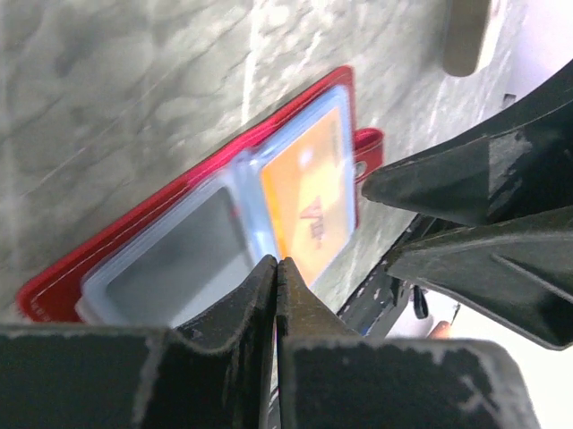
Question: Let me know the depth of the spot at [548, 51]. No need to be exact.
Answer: 0.50 m

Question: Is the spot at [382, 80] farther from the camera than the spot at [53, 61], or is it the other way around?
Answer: the spot at [382, 80]

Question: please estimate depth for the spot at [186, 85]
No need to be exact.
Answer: 0.12 m

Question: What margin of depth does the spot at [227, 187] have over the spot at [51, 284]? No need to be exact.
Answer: 0.04 m

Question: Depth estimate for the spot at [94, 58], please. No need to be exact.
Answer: 0.10 m

